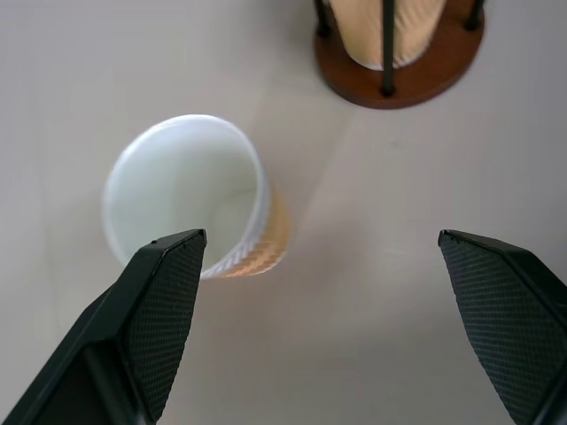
- Where along the depth axis is the surface at [376, 89], counting from the camera?
a: 8 in
b: 13 in
c: 21 in
- a
- Estimate the camera's range to the surface at [471, 289].
a: 12 in
b: 3 in
c: 7 in
- b
- i need the depth for the surface at [550, 273]
a: 4 in
b: 3 in
c: 2 in
d: 1 in
- b
- Distance of the surface at [395, 16] from the lens?
a: 4 in
b: 6 in
- b
